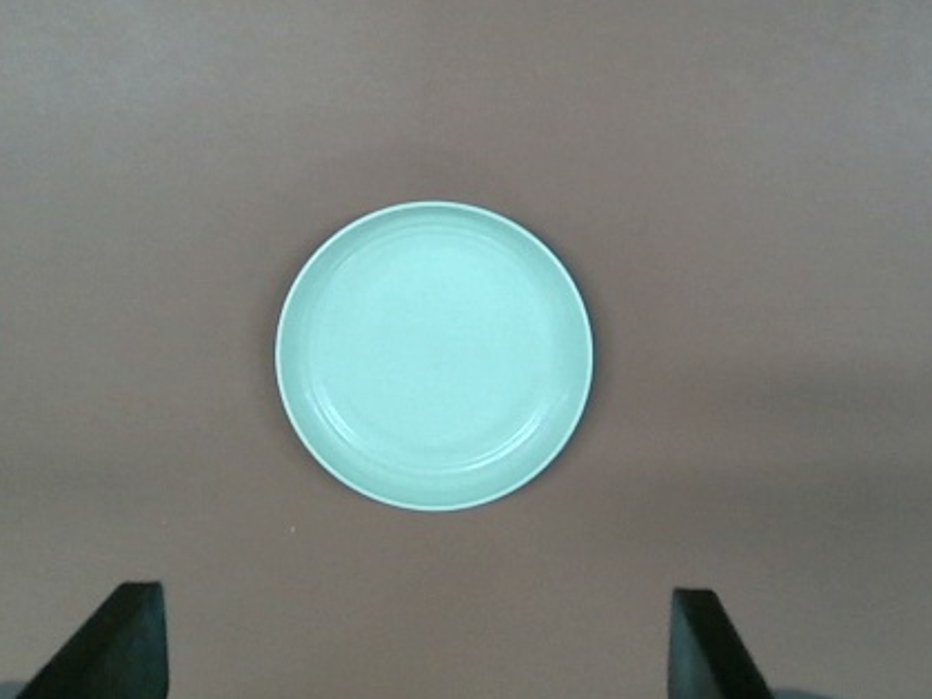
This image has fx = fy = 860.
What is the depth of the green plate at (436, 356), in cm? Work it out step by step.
Real size ~ 19.9 cm
Edges: (276, 356), (591, 356)
Apparent size = 591 - 276 = 315 px
Depth = focal length * real size / apparent size = 860 * 19.9 / 315 = 54.3 cm
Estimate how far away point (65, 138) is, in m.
0.546
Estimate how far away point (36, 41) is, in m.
0.537
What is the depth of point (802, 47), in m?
0.535
